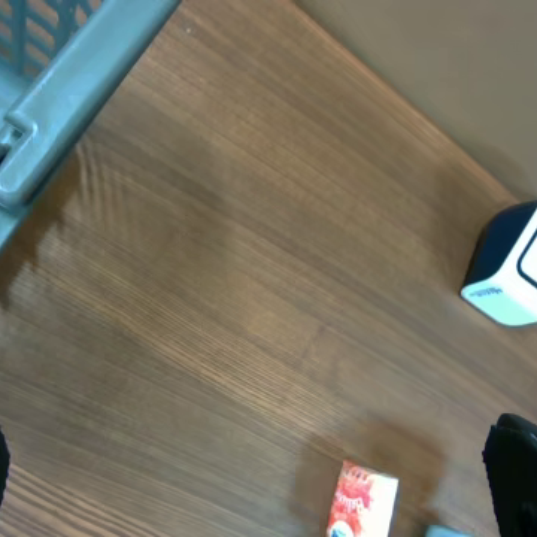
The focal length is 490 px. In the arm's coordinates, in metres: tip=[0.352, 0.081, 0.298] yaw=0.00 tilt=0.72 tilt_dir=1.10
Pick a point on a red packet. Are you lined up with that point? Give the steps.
Red packet: pixel (364, 494)
Spot straight below the gripper: (98, 375)
Gap right in the picture ≈ 0.225 m
Gap up in the picture ≈ -0.102 m
Picture right, in the arm's axes = (cos(yaw), sin(yaw)) = (cos(0.00), sin(0.00)) = (1.000, 0.000)
Picture up, in the arm's axes = (-sin(yaw), cos(yaw)) = (0.000, 1.000)
Move = gap right × picture right + gap up × picture up = 0.225 × (1.000, 0.000) + (-0.102) × (0.000, 1.000) = (0.225, -0.102) m
New position = tip + move = (0.352, 0.081) + (0.225, -0.102) = (0.577, -0.021) m
Length of the move = √(0.225² + (-0.102)²) = 0.247 m
Lined up (within 0.02 m)? 0.247 ≥ 0.02, so no
